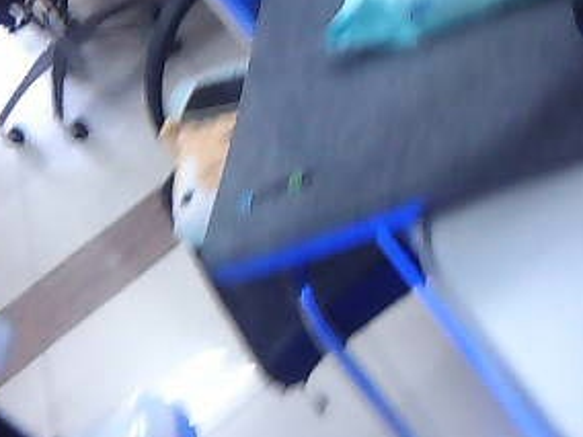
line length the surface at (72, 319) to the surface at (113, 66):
1.1m
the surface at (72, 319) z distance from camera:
2.3m
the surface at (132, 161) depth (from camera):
2.6m
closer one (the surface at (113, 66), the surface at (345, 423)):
The surface at (345, 423)
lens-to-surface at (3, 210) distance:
2.9m
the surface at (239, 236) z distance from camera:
0.5m
